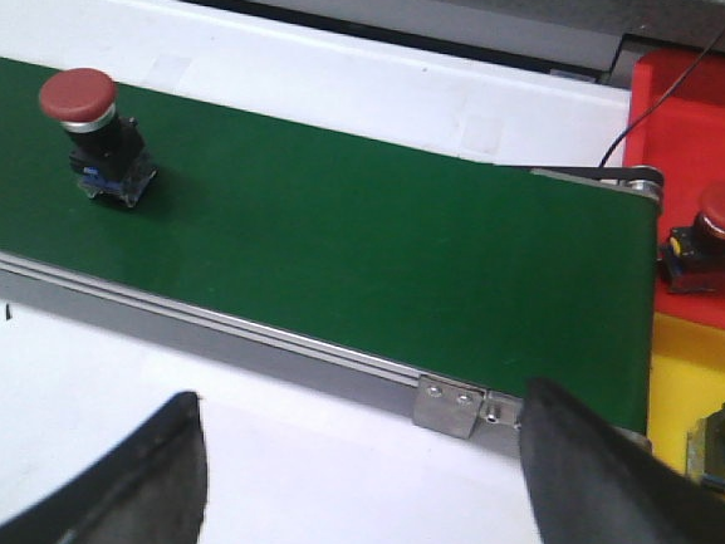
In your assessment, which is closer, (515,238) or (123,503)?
(123,503)

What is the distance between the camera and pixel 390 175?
380 millimetres

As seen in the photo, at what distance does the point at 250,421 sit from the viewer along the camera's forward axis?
0.37 metres

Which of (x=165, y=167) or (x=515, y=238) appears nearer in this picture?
(x=515, y=238)

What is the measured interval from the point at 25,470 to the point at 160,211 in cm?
16.4

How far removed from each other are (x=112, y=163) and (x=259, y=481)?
193 millimetres

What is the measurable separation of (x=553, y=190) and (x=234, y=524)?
0.864 ft

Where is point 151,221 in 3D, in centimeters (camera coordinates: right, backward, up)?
(-12.3, -36.0, 2.9)

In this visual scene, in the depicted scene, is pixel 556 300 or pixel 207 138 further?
pixel 207 138

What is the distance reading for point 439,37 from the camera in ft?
1.79

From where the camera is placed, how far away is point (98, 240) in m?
0.35

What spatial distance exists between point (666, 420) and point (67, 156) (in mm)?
396

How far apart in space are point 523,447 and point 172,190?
1.007ft

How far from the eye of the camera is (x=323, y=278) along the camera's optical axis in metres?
0.34

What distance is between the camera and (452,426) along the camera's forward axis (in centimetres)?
34.7

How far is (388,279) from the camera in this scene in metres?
0.34

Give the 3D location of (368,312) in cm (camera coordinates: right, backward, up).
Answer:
(0.3, -32.8, -2.1)

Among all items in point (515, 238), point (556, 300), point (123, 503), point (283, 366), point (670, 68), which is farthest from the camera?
point (670, 68)

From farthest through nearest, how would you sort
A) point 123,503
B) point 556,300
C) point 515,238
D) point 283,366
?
1. point 283,366
2. point 515,238
3. point 556,300
4. point 123,503

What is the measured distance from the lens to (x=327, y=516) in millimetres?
340

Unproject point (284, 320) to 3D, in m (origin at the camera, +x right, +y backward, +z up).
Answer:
(-0.041, -0.325, -0.026)

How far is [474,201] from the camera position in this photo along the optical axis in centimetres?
36.9

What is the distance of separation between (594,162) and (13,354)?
16.90 inches
